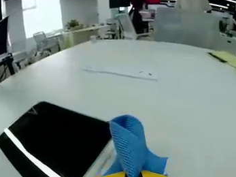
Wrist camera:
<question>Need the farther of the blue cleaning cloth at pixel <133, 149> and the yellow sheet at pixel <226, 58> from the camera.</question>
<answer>That would be the yellow sheet.</answer>
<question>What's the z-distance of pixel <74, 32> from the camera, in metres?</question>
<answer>Roughly 3.518 metres from the viewpoint.</answer>
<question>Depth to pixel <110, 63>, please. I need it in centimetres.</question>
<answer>Roughly 54.1 centimetres.</answer>
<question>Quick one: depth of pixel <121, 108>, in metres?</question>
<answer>Depth: 0.284 metres.</answer>
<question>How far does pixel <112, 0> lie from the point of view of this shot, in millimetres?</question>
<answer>Its depth is about 3494 millimetres.</answer>
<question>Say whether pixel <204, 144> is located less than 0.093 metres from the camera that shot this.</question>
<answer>No.</answer>
